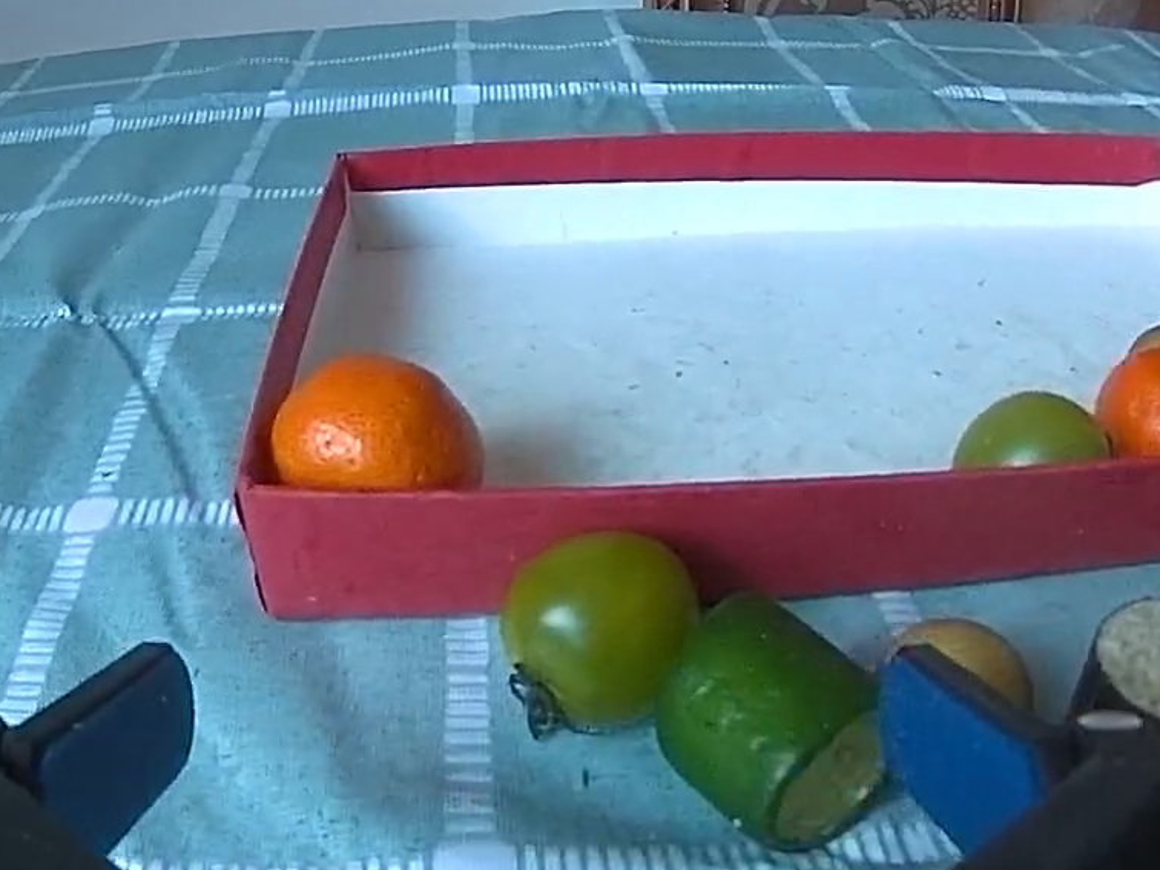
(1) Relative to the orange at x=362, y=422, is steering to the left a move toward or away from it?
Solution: toward
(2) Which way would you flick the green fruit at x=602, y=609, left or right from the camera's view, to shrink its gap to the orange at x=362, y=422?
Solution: left
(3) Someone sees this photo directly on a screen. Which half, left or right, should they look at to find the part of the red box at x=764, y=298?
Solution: right
